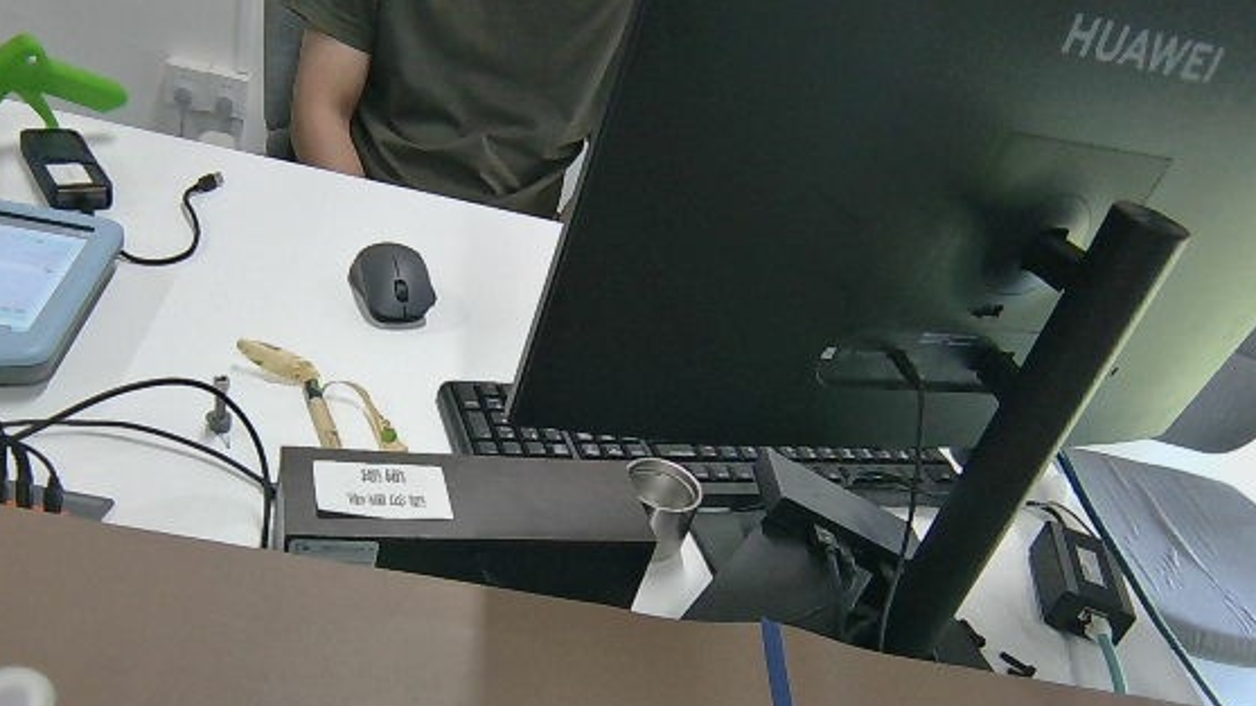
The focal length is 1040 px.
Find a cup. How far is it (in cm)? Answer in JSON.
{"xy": [666, 486], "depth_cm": 74.2}
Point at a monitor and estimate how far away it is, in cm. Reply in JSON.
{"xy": [855, 118], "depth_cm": 50.2}
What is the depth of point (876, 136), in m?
0.511
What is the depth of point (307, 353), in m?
0.837
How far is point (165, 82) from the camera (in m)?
2.223
